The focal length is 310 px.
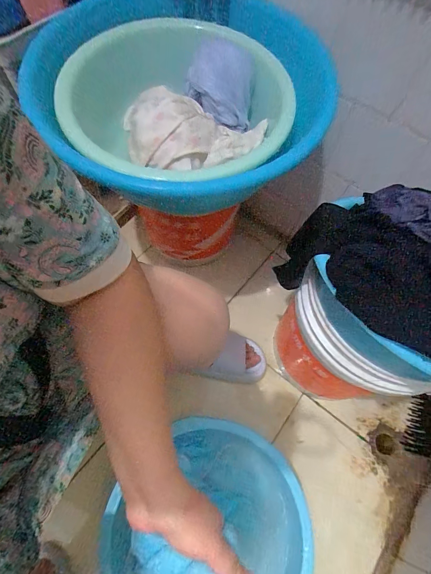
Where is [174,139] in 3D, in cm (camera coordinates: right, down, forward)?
(-6.2, -22.2, 45.9)

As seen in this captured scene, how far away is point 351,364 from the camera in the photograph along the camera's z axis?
18.57 inches

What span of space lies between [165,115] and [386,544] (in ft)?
3.02

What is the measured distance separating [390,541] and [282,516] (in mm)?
293

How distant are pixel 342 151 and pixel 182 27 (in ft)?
1.25

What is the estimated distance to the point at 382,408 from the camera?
765mm

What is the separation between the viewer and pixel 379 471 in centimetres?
70.5

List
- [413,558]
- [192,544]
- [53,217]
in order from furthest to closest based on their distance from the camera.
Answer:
1. [413,558]
2. [192,544]
3. [53,217]

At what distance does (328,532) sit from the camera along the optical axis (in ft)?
2.16

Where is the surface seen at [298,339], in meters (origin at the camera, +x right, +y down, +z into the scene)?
(0.165, 0.105, 0.609)

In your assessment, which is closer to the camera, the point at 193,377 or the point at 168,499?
the point at 168,499

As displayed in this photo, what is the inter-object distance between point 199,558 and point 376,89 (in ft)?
2.14

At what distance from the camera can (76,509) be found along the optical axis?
2.388 ft

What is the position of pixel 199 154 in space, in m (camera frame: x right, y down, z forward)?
(-0.025, -0.205, 0.473)

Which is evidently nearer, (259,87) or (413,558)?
(259,87)

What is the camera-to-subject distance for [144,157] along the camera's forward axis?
49.7 centimetres

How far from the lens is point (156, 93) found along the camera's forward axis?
50.7 cm

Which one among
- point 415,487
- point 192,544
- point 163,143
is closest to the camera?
point 192,544

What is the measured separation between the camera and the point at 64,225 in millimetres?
236

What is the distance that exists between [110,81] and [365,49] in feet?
1.62

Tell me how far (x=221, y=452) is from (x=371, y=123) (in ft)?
2.23

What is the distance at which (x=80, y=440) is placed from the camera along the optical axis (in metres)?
0.43

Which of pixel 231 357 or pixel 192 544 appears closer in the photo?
pixel 192 544
